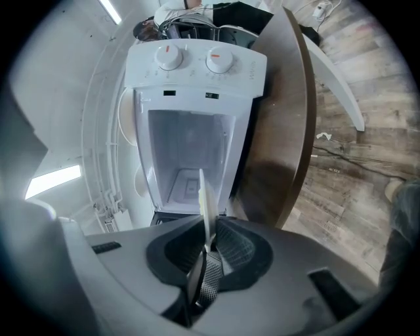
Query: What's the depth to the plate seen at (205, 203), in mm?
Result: I'd estimate 105mm.
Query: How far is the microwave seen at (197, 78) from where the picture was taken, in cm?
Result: About 12.6cm.
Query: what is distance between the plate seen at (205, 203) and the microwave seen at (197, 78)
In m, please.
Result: roughly 0.181m
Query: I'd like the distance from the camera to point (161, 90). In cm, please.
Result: I'd say 14.2cm.
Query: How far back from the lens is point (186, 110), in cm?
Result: I'd say 16.8cm.
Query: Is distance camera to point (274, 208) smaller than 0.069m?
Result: no
